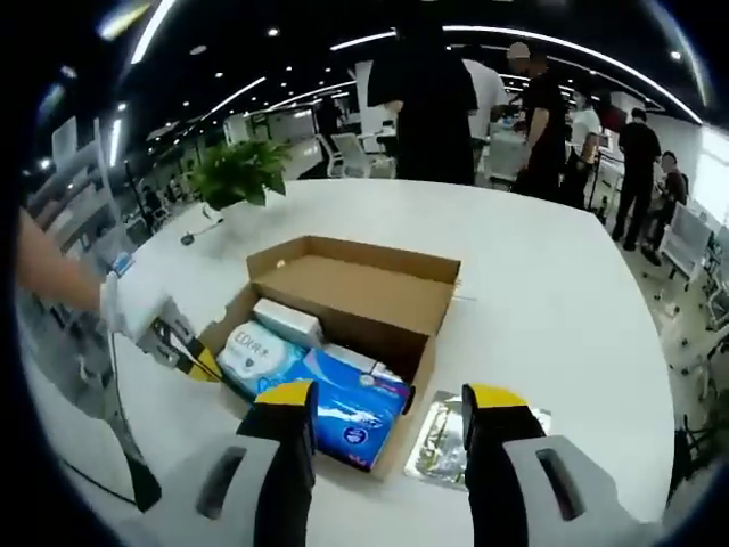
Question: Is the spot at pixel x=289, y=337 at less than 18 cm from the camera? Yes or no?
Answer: No

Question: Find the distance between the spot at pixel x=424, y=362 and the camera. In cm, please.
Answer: About 21.9 cm

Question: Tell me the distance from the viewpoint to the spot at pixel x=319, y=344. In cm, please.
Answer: About 31.1 cm

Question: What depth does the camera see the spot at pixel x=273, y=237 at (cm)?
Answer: About 65.6 cm

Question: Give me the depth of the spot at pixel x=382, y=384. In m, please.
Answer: About 0.232 m

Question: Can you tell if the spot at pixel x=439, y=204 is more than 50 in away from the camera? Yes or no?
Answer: No

